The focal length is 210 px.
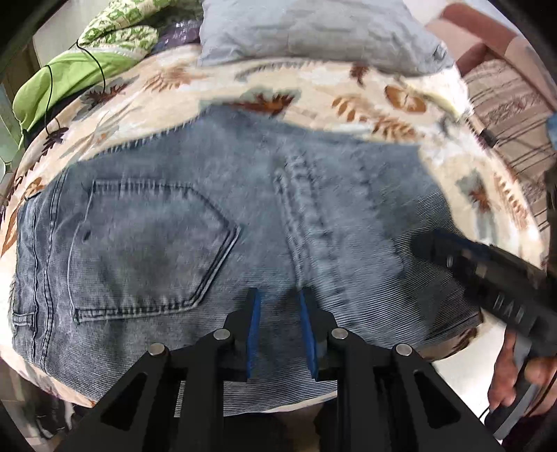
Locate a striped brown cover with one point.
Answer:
(508, 114)

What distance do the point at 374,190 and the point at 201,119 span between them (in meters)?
0.168

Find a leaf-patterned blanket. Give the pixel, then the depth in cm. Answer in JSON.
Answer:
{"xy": [313, 93], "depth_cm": 27.3}

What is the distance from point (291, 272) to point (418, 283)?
93 mm

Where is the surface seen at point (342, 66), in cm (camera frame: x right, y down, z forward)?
(14.2, -38.1, 34.1)

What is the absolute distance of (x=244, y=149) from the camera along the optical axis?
0.171 metres

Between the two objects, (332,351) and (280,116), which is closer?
(332,351)

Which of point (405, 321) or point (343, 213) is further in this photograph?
point (343, 213)

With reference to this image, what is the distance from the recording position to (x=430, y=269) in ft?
0.420

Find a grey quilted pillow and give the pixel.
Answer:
(313, 31)

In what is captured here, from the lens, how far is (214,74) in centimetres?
29.2

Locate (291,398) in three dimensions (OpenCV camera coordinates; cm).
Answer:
(0.8, 9.8, 10.5)

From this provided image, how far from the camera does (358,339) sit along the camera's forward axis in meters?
0.073

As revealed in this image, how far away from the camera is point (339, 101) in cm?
27.0

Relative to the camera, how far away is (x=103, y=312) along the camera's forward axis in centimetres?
9.8

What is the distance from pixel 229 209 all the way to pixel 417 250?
141 mm

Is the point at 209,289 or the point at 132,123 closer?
the point at 209,289

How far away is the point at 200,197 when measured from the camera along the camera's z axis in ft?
0.495

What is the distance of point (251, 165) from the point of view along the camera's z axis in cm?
16.6

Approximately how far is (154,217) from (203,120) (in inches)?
4.18
